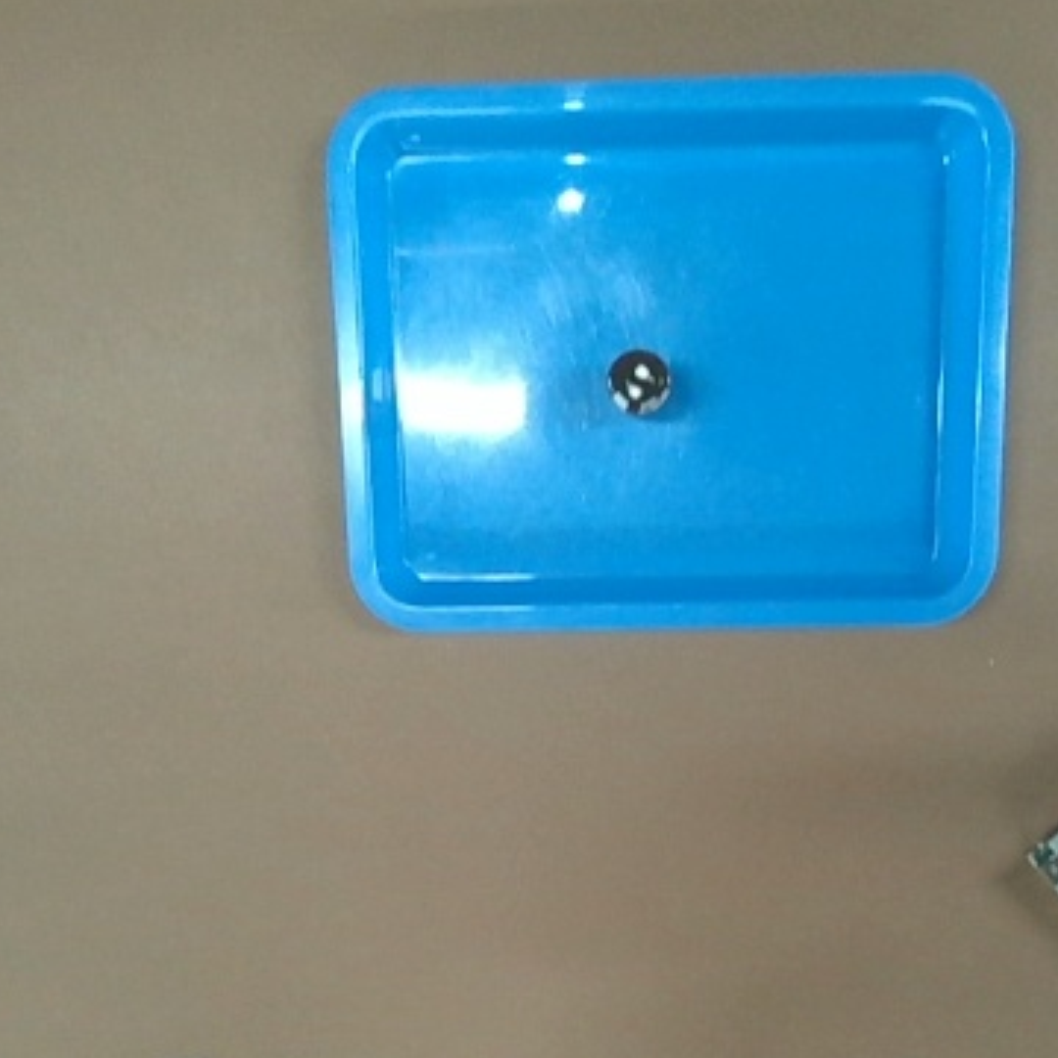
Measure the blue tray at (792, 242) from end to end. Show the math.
Actual size ≈ 33.3 cm
Opposite edges: (338, 357), (1002, 349)
Apparent size = √((1002 − 338)² + (357 − 349)²) = 664 px
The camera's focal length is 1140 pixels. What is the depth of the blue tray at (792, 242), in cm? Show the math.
Depth = focal length × actual size ÷ apparent size = 1140 × 33.3 ÷ 664 = 57.2 cm
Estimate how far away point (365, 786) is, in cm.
64.3
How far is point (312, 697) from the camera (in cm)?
63.4
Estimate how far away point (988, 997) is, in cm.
66.2
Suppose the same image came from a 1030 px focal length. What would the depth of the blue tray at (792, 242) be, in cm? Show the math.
Depth = focal length × actual size ÷ apparent size = 1030 × 33.3 ÷ 664 = 51.7 cm
